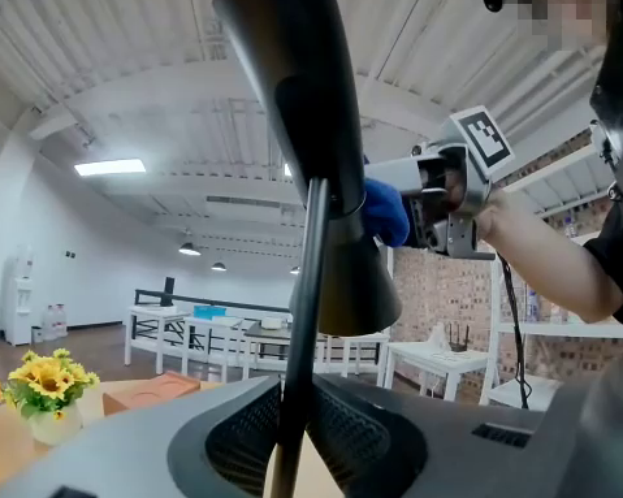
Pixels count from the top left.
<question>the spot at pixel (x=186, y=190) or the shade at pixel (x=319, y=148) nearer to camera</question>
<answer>The shade at pixel (x=319, y=148)</answer>
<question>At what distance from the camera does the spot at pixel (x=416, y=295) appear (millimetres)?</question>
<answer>Approximately 2753 millimetres</answer>
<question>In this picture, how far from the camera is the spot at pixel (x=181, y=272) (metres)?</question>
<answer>Approximately 4.242 metres</answer>
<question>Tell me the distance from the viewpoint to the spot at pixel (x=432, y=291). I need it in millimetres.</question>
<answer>Approximately 2451 millimetres</answer>
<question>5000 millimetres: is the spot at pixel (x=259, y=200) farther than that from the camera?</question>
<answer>Nope</answer>
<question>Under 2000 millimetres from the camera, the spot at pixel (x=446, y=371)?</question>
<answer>Yep</answer>
